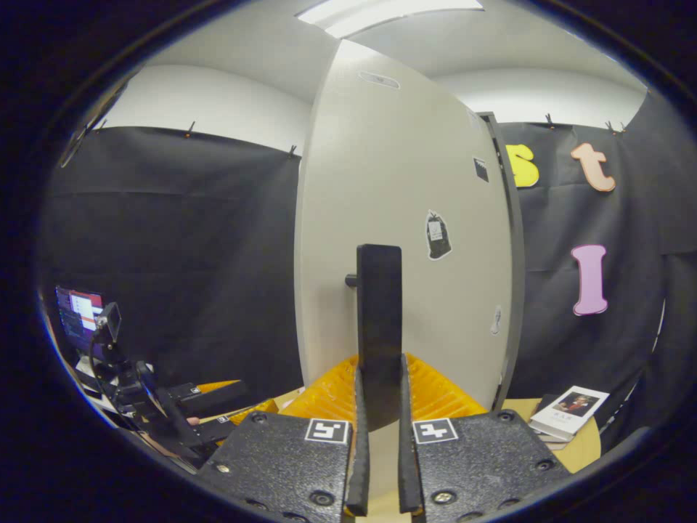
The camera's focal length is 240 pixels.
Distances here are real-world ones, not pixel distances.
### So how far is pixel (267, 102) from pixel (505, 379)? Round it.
about 246 centimetres

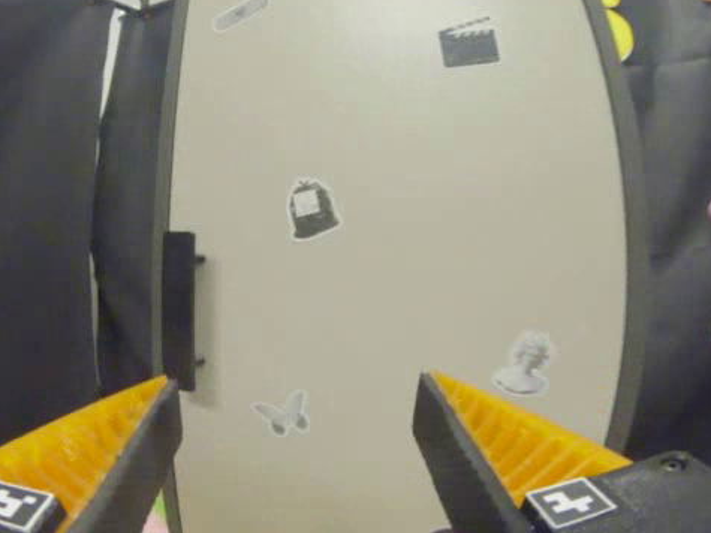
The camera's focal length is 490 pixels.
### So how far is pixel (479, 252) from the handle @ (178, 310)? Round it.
about 26 centimetres

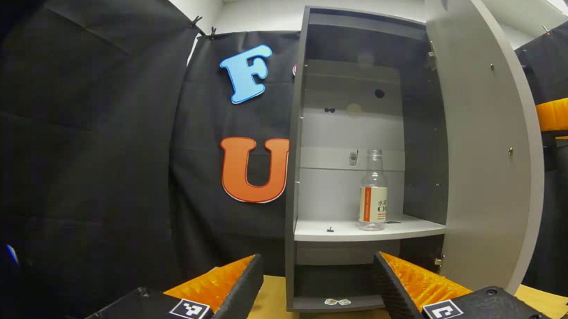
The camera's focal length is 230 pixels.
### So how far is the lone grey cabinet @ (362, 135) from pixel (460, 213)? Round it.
about 41 centimetres

